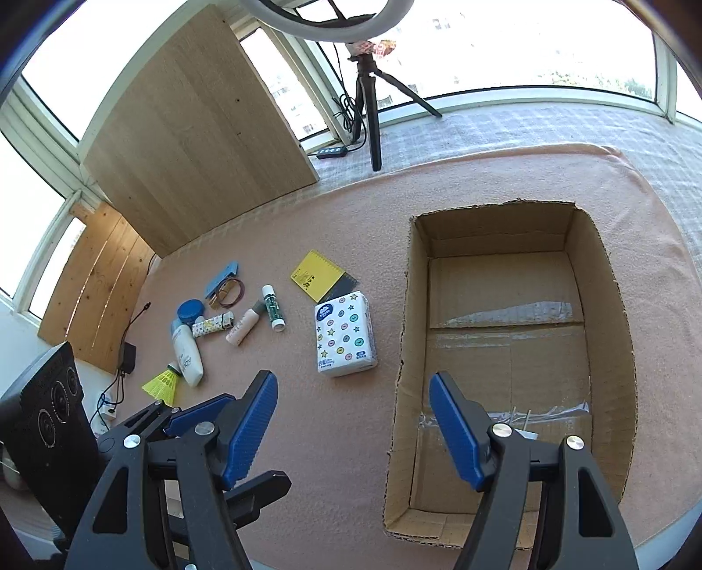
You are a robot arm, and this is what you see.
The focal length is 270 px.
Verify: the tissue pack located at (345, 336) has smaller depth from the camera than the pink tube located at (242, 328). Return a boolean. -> true
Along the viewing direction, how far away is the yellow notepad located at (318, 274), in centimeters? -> 33.7 cm
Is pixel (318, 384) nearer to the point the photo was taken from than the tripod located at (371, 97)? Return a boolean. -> true
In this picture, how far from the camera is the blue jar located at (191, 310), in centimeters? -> 40.5 cm
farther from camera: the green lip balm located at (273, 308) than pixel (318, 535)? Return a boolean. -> true
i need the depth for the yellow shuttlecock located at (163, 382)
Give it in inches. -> 13.3 in
